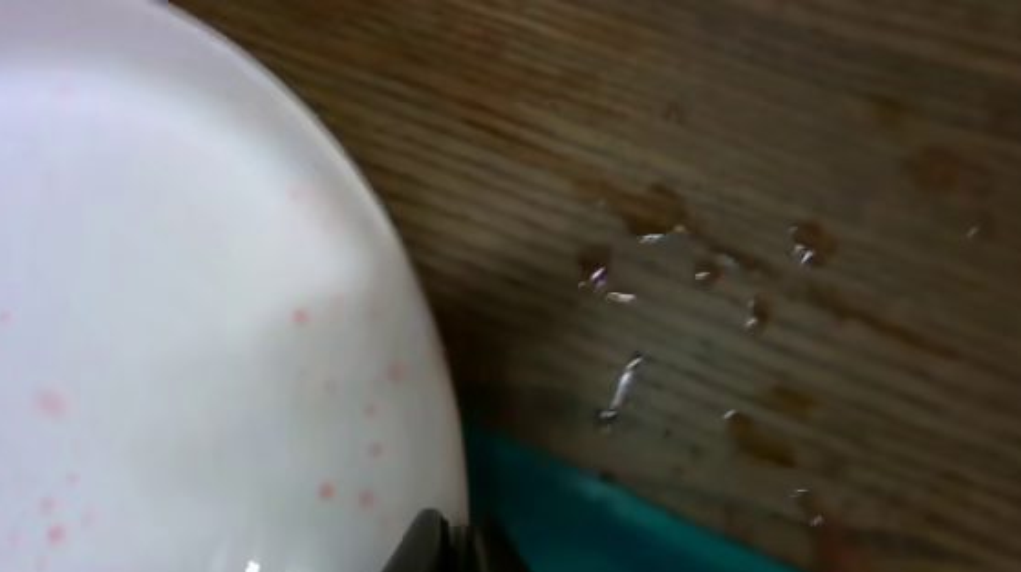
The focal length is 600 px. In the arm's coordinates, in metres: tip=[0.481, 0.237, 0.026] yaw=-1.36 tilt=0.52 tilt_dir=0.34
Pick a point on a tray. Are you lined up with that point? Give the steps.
Tray: pixel (663, 567)
Going straight down, the gripper lands at: (466, 504)
Error right in the picture ≈ 0.041 m
Error up in the picture ≈ -0.011 m
Picture right, in the arm's axes = (cos(yaw), sin(yaw)) = (cos(-1.36), sin(-1.36)) = (0.209, -0.978)
Picture up, in the arm's axes = (-sin(yaw), cos(yaw)) = (0.978, 0.209)
Move = error right · picture right + error up · picture up = 0.041 · (0.209, -0.978) + (-0.011) · (0.978, 0.209) = (-0.002, -0.042) m
New position = tip + move = (0.481, 0.237) + (-0.002, -0.042) = (0.479, 0.195) m
Length of the move = √((-0.002)² + (-0.042)²) = 0.042 m
Lined up (within 0.02 m)? 0.042 ≥ 0.02, so no
